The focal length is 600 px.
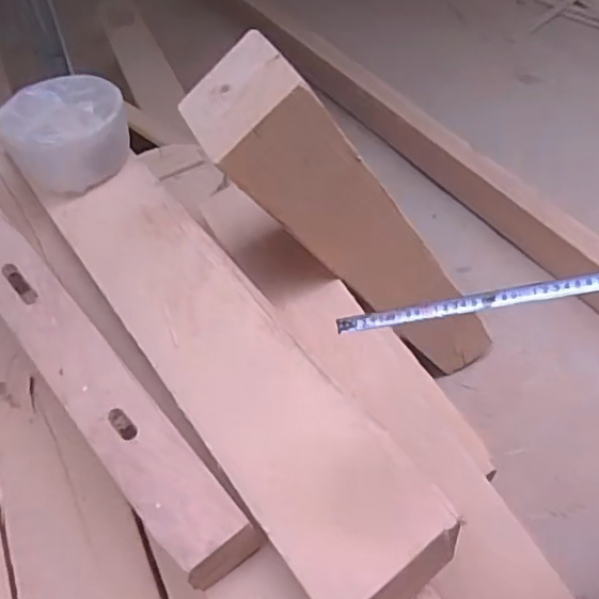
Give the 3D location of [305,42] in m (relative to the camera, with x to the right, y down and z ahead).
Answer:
(0.025, -0.912, 2.246)

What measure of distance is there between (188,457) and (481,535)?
1.472ft

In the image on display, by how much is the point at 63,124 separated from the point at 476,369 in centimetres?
107.7

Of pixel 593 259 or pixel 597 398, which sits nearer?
pixel 597 398

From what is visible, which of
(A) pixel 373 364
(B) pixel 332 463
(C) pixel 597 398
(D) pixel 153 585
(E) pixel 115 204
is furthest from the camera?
(C) pixel 597 398

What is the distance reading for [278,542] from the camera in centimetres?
53.9

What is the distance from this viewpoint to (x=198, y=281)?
0.747m

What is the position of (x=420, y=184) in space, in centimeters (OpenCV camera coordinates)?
(38.1, -35.9, 192.9)

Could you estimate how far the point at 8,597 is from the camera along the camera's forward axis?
669 mm

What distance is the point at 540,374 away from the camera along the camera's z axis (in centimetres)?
149.3

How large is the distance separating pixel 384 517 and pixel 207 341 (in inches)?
11.20

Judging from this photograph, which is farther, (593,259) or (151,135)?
(593,259)

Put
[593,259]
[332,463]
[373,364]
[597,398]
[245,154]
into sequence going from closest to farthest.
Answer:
1. [332,463]
2. [245,154]
3. [373,364]
4. [597,398]
5. [593,259]

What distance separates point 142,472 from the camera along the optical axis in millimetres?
564

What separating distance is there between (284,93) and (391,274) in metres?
0.572

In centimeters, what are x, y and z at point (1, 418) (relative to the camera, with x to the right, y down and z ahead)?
(-38.8, 15.5, 77.8)

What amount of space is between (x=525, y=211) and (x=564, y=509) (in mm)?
856

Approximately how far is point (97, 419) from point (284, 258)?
1.870 ft

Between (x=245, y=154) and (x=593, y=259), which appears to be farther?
(x=593, y=259)

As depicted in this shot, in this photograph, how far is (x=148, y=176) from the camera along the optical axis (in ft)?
2.915

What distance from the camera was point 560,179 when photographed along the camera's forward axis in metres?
2.128

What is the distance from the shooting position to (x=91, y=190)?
2.907 ft

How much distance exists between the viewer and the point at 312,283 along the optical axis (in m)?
1.057
